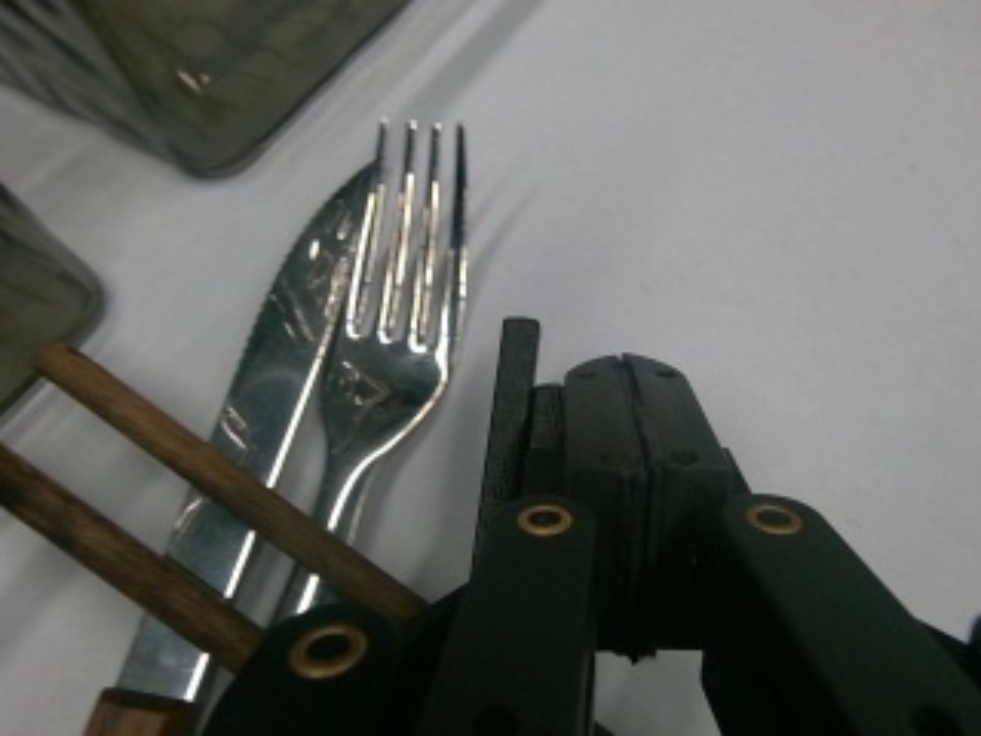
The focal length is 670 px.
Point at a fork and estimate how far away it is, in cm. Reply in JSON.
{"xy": [403, 317], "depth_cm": 13.2}
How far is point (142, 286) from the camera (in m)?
0.137
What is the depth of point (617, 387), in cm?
9.6
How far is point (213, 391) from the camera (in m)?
0.126
